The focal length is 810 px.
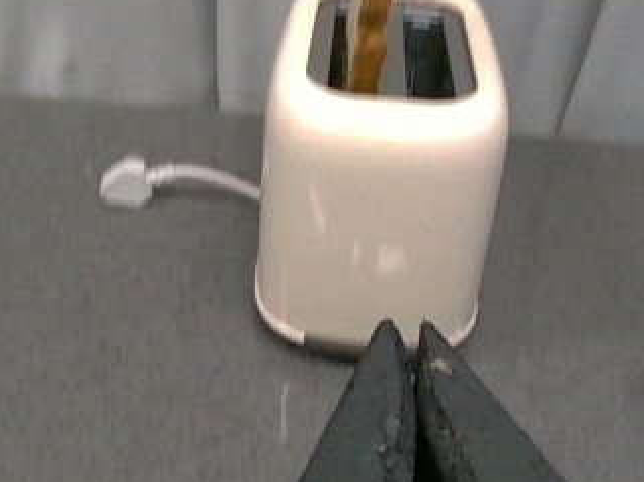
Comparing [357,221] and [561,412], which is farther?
[561,412]

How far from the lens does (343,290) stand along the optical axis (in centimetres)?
44.4

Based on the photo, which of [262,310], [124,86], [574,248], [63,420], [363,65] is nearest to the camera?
[363,65]

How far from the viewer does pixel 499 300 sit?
0.538m

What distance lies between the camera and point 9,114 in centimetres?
70.0

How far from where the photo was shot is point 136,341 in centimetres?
48.7

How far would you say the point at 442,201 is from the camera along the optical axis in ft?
1.342

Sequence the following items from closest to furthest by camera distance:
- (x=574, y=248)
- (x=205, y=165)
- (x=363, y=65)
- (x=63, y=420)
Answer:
(x=363, y=65) < (x=63, y=420) < (x=574, y=248) < (x=205, y=165)

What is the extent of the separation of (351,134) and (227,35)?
33.1 cm

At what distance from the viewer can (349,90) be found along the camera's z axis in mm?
405

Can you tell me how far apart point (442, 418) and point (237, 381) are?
39.4cm

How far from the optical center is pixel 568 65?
2.224 ft

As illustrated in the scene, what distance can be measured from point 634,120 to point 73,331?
19.39 inches

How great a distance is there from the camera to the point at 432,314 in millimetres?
459

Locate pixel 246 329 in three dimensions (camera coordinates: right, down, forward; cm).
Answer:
(-4.7, 5.3, 50.0)

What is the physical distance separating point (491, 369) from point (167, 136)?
0.342 m

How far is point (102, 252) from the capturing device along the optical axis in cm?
55.4

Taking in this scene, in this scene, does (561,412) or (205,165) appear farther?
(205,165)

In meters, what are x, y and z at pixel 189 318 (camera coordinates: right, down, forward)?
(-0.082, 0.048, 0.504)

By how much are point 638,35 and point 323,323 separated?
14.79 inches

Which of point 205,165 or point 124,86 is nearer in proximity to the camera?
point 205,165

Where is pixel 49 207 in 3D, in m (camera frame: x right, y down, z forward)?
(-0.200, -0.025, 0.593)

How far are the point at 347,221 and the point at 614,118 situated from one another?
378 millimetres
